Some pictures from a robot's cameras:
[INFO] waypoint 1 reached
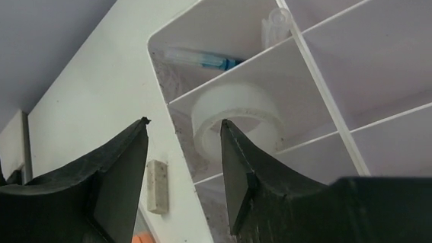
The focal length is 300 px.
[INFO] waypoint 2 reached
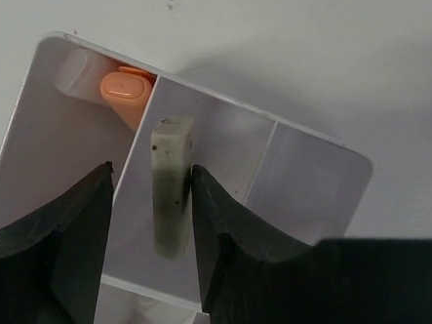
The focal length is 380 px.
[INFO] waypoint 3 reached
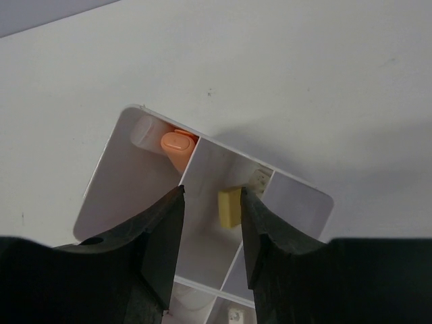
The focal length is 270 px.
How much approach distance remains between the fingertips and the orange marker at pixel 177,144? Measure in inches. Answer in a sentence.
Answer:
Along the gripper's pointing direction, the orange marker at pixel 177,144 lies ahead of the fingertips by 1.5 inches.
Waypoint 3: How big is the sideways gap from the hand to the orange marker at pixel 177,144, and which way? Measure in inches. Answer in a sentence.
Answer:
Centering the tool tip on the orange marker at pixel 177,144 calls for a sideways translation of 0.9 inches left.
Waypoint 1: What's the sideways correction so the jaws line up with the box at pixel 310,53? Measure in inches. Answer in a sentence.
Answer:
The sideways correction needed to align the end effector with the box at pixel 310,53 is 2.6 inches right.
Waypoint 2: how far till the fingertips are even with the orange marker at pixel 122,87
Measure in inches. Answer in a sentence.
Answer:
The forward distance from the fingertips along the tool axis to the orange marker at pixel 122,87 is 1.5 inches.
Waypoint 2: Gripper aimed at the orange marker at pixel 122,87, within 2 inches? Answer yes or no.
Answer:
yes
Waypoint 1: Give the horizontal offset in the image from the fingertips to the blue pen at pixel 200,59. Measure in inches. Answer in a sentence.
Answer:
Relative to the jaws, the side-to-side position of the blue pen at pixel 200,59 is 0.4 inches right.
